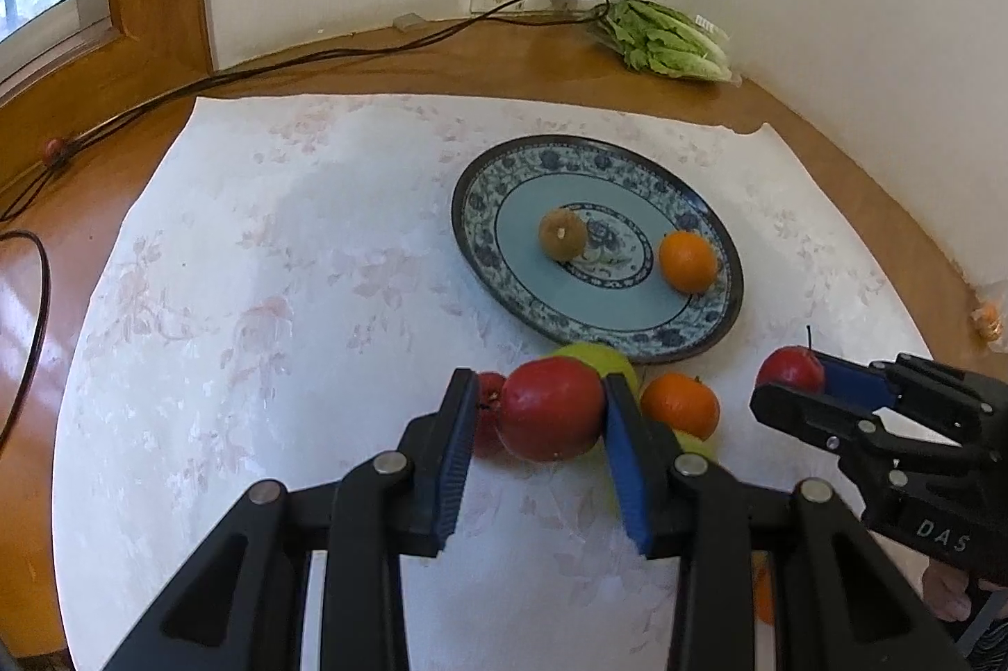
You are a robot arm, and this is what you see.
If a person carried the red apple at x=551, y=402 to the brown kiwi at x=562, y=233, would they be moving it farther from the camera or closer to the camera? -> farther
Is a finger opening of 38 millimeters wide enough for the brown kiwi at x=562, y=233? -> Yep
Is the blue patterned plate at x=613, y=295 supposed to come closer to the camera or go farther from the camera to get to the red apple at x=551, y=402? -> closer
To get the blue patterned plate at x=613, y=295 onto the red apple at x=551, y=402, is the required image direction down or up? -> down
